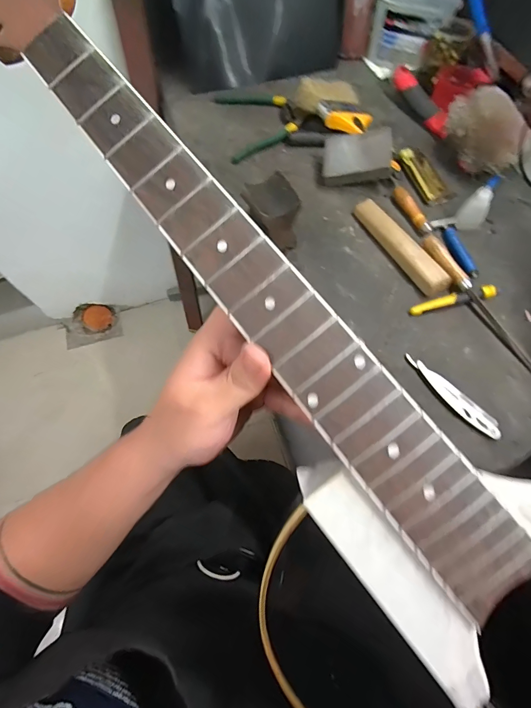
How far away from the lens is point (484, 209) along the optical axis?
0.50 meters

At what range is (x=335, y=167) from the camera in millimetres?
547

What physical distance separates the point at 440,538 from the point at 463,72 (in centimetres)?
76.2

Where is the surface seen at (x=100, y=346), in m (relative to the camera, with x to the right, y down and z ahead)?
(-0.600, -0.027, 1.308)

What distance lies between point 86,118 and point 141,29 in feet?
1.86

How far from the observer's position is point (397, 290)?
1.625ft

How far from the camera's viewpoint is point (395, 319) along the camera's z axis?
0.48m

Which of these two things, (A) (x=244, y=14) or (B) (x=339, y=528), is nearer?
(B) (x=339, y=528)

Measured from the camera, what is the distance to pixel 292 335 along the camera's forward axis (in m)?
0.22

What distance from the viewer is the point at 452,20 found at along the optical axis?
60.8cm

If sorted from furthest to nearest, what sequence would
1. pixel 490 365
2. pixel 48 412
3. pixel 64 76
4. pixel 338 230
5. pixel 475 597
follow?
pixel 48 412
pixel 338 230
pixel 490 365
pixel 64 76
pixel 475 597

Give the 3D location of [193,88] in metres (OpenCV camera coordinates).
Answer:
(-0.135, -0.497, 0.672)

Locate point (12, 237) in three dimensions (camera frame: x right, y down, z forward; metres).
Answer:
(-0.770, -0.356, 1.093)

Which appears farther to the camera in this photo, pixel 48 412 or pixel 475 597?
pixel 48 412

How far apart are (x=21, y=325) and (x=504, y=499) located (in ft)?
4.86

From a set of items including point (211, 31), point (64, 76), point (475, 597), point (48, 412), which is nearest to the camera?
point (475, 597)

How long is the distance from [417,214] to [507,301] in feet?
0.57

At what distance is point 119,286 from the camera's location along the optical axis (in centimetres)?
125.8

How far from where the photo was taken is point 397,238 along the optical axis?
0.50 m

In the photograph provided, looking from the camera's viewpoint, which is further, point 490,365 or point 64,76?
point 490,365

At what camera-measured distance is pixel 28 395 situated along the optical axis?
126.1 cm

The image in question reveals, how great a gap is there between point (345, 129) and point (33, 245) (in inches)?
40.81

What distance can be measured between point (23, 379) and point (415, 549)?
142.9 centimetres
